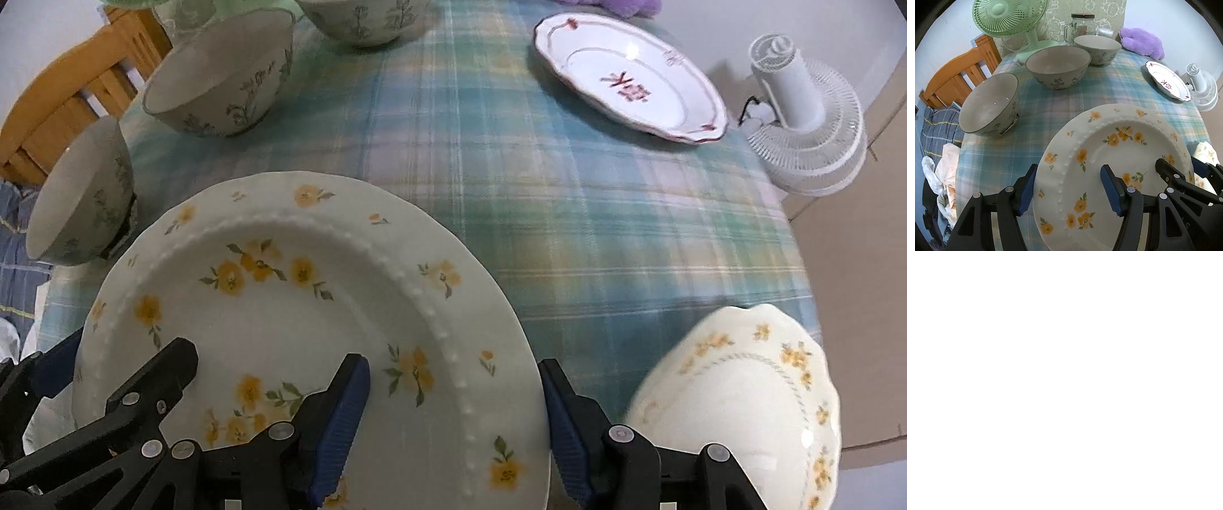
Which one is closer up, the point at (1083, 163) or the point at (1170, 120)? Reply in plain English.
The point at (1083, 163) is closer.
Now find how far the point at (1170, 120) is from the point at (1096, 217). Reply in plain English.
Looks like 25.7 cm.
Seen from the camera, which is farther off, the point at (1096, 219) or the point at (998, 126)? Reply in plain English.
My answer is the point at (998, 126).
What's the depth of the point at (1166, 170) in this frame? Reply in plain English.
Around 9.7 cm.
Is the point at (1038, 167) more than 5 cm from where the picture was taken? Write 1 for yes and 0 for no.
1
